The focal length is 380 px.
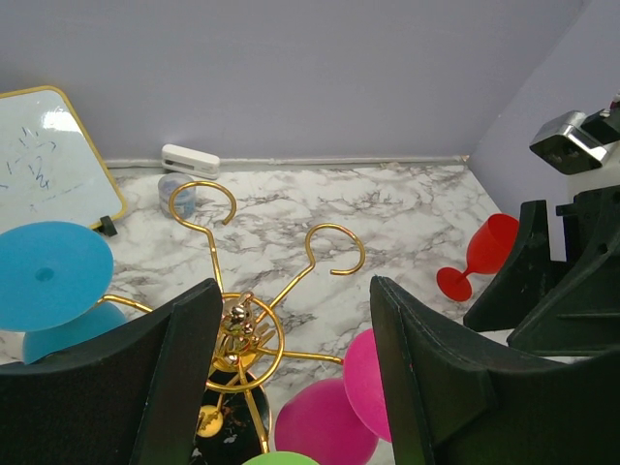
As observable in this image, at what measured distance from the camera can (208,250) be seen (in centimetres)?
61.8

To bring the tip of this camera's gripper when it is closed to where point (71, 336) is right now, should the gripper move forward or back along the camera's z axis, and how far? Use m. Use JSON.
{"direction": "forward", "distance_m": 0.106}

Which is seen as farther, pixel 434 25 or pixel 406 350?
pixel 434 25

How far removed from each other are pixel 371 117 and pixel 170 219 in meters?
0.456

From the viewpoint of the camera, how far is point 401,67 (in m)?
0.722

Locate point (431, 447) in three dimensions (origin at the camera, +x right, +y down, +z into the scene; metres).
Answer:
(0.024, 0.043, 0.076)

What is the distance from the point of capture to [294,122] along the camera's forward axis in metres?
0.747

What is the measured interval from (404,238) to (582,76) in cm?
48.9

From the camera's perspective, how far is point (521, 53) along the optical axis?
791mm

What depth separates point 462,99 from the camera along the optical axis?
0.848m

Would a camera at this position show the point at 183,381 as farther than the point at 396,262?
No

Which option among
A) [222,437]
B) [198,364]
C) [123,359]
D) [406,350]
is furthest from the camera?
[222,437]

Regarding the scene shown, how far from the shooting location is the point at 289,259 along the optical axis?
25.75 inches

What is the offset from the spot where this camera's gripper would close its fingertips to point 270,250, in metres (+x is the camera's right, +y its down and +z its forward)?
(-0.066, 0.004, 0.504)

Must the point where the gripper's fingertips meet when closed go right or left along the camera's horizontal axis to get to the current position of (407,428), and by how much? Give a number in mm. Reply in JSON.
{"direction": "right", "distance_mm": 31}

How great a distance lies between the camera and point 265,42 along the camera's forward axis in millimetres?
599

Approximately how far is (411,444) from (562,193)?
90.3cm

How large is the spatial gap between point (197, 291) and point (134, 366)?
0.049 metres

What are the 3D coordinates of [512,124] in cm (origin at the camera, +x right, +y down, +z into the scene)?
(48.1, -27.3, 90.9)

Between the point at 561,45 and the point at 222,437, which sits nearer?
the point at 222,437

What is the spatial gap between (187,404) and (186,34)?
1.911 feet

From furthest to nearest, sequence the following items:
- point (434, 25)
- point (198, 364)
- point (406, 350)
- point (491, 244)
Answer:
point (434, 25) > point (491, 244) > point (198, 364) > point (406, 350)

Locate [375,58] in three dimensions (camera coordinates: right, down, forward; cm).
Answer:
(11.3, -32.6, 68.9)

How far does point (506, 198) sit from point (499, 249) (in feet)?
1.395

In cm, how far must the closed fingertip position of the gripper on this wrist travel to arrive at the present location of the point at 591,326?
19.4

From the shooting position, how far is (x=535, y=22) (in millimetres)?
739

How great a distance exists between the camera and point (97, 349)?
3.12 inches
